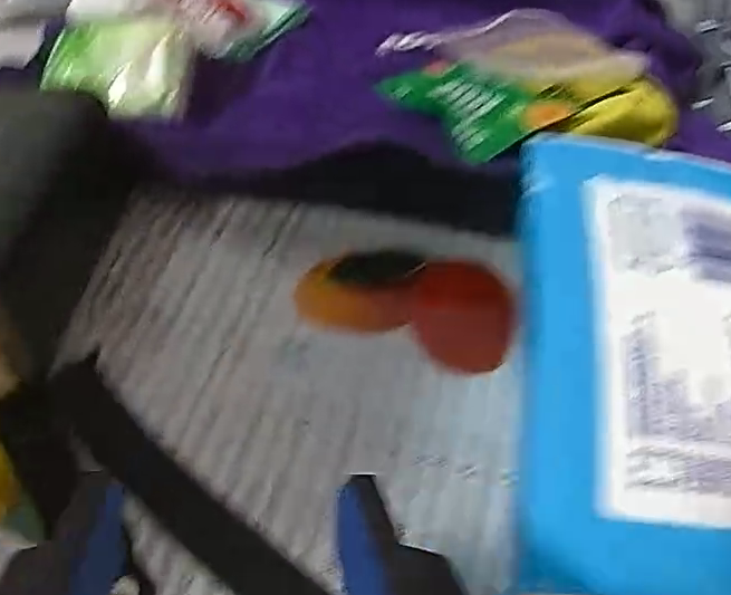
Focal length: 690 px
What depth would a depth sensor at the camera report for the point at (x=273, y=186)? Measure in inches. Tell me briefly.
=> About 11.8 inches from the camera.
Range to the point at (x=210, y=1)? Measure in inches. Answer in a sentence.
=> The depth is 14.0 inches.
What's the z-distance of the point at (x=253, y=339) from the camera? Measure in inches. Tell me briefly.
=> Around 9.9 inches.
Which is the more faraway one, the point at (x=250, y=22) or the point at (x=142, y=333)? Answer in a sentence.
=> The point at (x=250, y=22) is the farther one.
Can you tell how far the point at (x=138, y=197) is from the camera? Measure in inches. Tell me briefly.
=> Estimated at 11.8 inches.
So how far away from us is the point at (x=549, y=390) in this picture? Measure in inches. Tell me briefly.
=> 6.7 inches from the camera.
